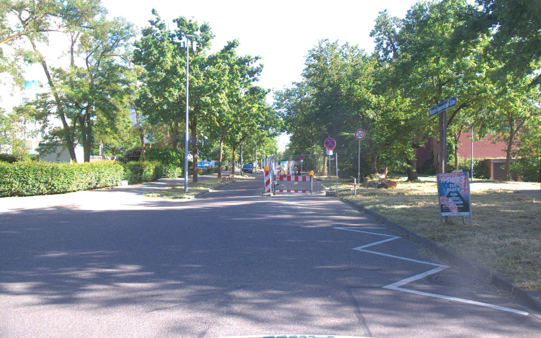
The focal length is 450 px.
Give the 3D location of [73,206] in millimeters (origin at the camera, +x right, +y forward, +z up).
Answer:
(-8207, 18489, -1557)

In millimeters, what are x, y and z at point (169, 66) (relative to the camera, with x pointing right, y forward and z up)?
(-7074, 30534, 6381)

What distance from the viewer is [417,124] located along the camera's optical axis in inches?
1063

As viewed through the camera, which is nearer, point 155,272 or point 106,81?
point 155,272

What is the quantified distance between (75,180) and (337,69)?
17.7m

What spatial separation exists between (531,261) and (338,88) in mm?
27766

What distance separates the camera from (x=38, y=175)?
852 inches

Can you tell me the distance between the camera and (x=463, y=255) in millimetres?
7235

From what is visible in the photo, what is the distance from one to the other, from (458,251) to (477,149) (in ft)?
162

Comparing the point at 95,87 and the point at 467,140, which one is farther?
the point at 467,140

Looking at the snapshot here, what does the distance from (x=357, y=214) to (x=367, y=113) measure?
53.3ft

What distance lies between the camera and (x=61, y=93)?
32.4 m

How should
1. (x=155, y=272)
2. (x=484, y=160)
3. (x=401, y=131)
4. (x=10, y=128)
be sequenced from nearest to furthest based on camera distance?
(x=155, y=272) < (x=10, y=128) < (x=401, y=131) < (x=484, y=160)

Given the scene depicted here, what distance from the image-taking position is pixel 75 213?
1626 cm

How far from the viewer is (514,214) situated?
11.5 metres

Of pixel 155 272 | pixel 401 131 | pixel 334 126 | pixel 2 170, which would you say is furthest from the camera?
pixel 334 126

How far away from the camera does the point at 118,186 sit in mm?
31346

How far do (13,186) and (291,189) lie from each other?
15.2 metres

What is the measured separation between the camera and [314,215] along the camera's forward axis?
1413cm

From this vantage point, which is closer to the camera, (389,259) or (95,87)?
(389,259)

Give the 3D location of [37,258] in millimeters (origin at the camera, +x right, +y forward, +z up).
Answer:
(-4213, 8086, -1557)

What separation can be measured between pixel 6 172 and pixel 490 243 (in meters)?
20.6

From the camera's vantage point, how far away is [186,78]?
29.5 m
